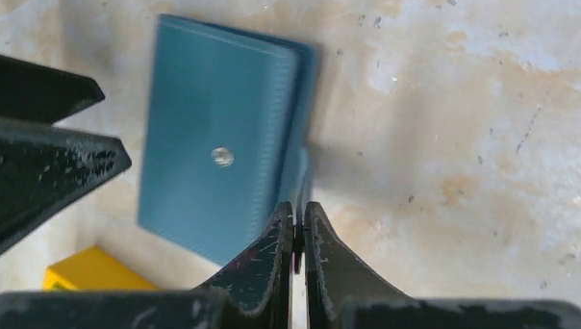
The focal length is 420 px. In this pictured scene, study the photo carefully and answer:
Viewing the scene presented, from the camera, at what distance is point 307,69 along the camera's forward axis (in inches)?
6.97

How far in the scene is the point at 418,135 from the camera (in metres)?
0.17

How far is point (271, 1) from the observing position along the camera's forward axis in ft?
0.59

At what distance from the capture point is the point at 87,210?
0.839 ft

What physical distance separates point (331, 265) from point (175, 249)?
0.16 meters

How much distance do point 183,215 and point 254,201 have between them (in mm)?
44

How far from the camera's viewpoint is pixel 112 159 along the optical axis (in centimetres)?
14.8

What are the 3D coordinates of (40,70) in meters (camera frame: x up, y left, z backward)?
(0.044, 0.116, -0.197)

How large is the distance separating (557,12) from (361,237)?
116mm

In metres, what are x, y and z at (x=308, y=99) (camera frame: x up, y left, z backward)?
(0.028, -0.008, -0.180)

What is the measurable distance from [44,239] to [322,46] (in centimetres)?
22.5

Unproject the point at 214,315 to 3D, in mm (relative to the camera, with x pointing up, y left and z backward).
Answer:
(-12, 6, -33)

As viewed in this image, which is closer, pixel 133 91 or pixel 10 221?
pixel 10 221

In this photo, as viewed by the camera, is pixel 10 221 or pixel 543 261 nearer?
pixel 10 221

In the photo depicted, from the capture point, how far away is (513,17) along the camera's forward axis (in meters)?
0.14

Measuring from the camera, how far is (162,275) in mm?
242

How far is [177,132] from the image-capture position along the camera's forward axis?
7.76 inches

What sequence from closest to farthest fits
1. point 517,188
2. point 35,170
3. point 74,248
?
point 35,170 → point 517,188 → point 74,248

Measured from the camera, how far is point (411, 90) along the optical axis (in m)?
0.16

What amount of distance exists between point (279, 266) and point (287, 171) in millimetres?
95

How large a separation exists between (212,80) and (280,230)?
93mm

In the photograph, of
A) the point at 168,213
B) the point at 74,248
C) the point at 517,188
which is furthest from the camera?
the point at 74,248

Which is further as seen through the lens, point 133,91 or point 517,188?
point 133,91
